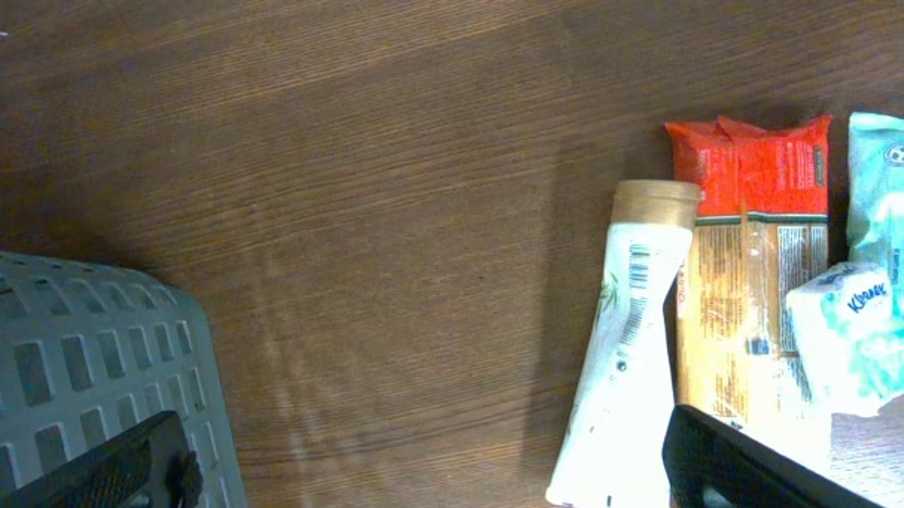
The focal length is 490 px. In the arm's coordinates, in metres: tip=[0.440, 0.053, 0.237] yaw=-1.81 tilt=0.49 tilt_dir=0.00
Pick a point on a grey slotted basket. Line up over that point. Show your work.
Grey slotted basket: at (81, 340)
Going straight down, the gripper lands at: (472, 321)
Gap right in the image: about -0.173 m
Gap up in the image: about 0.000 m
Image right, in the arm's axes = (cos(yaw), sin(yaw)) = (cos(-1.81), sin(-1.81)) = (-0.237, -0.972)
Image up, in the arm's axes = (-sin(yaw), cos(yaw)) = (0.972, -0.237)
Move = gap right * image right + gap up * image up = -0.173 * (-0.237, -0.972) + 0.000 * (0.972, -0.237) = (0.041, 0.168) m
Target = tip + move = (0.440, 0.053) + (0.041, 0.168) = (0.481, 0.221) m
Length of the move = sqrt(0.041^2 + 0.168^2) = 0.173 m
Lined up already (within 0.02 m)? 0.173 >= 0.02, so no
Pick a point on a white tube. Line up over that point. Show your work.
White tube: at (611, 480)
Going straight down, the gripper lands at: (472, 321)
Gap right in the image: about 0.091 m
Gap up in the image: about -0.097 m
Image right, in the arm's axes = (cos(yaw), sin(yaw)) = (cos(-1.81), sin(-1.81)) = (-0.237, -0.972)
Image up, in the arm's axes = (-sin(yaw), cos(yaw)) = (0.972, -0.237)
Move = gap right * image right + gap up * image up = 0.091 * (-0.237, -0.972) + (-0.097) * (0.972, -0.237) = (-0.116, -0.065) m
Target = tip + move = (0.440, 0.053) + (-0.116, -0.065) = (0.324, -0.012) m
Length of the move = sqrt((-0.116)^2 + (-0.065)^2) = 0.133 m
Lined up already (within 0.02 m)? 0.133 >= 0.02, so no
